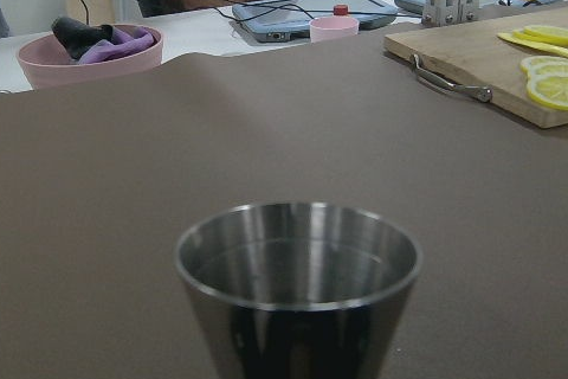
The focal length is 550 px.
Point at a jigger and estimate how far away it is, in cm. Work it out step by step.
Position in the image: (298, 286)
Opposite edges: (193, 309), (401, 309)
Size in pixels = 401 − 193 = 208 px
Physical size ≈ 4.6 cm
Depth = focal length × physical size ÷ size in pixels = 550 × 4.6 ÷ 208 = 12.2 cm
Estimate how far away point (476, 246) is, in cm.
31.1
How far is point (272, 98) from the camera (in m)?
0.522
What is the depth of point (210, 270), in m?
0.128
